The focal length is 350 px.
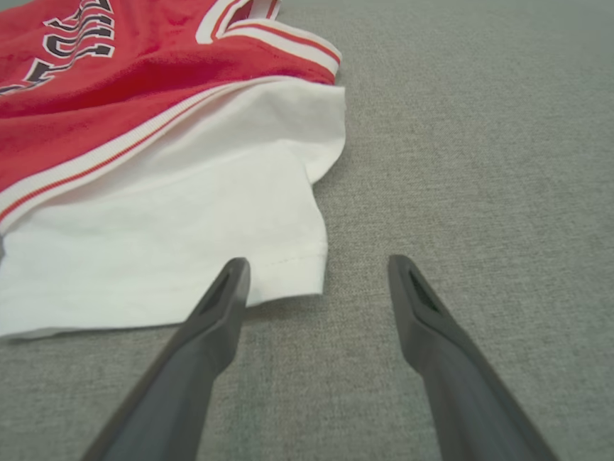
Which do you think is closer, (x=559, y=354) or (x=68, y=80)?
(x=559, y=354)

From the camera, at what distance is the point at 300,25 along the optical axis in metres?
0.276

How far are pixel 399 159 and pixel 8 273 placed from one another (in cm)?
16.5

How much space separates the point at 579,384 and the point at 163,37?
28.7 cm

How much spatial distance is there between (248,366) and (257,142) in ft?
0.309

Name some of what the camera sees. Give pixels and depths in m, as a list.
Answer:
- sleeve (170, 226): 0.137 m

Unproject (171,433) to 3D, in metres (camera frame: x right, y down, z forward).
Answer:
(-0.024, 0.036, 0.060)

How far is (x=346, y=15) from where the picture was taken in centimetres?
29.2

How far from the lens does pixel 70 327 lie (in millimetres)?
115

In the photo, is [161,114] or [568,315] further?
[161,114]

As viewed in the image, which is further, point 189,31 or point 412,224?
point 189,31

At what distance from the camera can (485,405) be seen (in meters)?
0.062

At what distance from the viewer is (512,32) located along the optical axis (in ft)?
0.886

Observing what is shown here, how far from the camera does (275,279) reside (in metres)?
0.116

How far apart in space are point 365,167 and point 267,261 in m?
0.071

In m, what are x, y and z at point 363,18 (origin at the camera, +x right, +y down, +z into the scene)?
(0.047, -0.174, 0.289)

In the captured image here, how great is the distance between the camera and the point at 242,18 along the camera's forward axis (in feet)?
0.908

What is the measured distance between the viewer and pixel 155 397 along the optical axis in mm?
63
